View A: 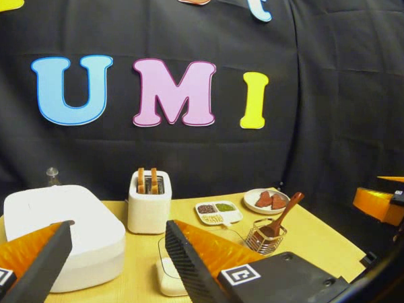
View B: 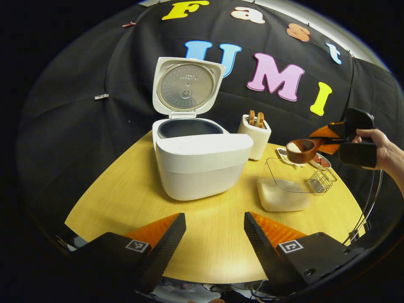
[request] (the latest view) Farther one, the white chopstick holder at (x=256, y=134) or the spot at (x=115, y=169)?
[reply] white chopstick holder at (x=256, y=134)
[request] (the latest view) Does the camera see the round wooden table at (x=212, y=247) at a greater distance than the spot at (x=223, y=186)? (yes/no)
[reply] No
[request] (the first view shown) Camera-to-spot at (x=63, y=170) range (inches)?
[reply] 28.9
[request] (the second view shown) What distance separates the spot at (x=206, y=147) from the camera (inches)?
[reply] 10.1
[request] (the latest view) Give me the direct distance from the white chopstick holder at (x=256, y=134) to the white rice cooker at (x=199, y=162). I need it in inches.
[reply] 13.2
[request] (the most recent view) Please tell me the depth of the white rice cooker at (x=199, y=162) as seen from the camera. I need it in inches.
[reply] 10.0
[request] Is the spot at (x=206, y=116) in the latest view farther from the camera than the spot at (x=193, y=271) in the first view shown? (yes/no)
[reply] Yes
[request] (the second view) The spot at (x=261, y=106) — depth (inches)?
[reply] 28.0
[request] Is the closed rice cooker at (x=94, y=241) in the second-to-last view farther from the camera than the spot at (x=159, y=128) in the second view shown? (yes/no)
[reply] No
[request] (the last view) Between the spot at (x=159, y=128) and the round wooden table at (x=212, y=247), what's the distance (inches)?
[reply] 15.6
